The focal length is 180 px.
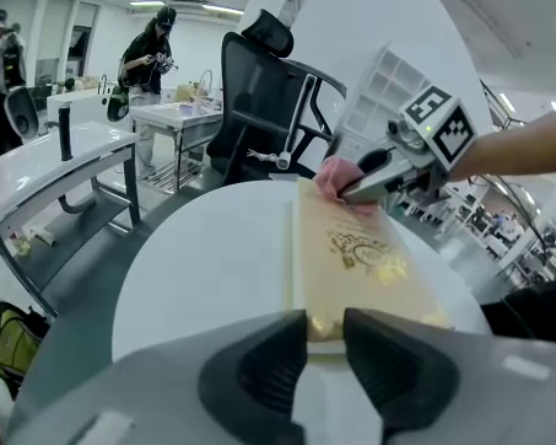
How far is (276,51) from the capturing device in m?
0.838

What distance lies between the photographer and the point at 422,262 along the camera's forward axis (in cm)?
29.8

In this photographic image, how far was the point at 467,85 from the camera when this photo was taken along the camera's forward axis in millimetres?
1375

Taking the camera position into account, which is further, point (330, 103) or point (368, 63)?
point (368, 63)

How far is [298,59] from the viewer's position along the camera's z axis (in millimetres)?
1883

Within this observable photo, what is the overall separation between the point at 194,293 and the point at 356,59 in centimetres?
284.9

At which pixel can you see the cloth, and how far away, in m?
[335, 172], 0.213 m

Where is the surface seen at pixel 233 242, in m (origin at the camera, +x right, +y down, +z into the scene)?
(-0.050, 0.023, 0.209)

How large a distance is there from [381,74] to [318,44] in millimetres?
907

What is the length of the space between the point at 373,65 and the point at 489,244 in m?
4.914

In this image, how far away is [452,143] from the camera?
0.444 ft

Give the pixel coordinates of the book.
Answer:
(356, 259)

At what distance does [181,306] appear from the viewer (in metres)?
0.138

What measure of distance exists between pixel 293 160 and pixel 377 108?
5.761 ft

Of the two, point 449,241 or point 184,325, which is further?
point 449,241

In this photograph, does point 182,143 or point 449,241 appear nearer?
point 182,143

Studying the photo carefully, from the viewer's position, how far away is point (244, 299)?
162mm

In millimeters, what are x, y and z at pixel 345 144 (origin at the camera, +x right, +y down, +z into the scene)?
(774, -941, 1955)

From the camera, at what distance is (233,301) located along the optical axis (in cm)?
15.7
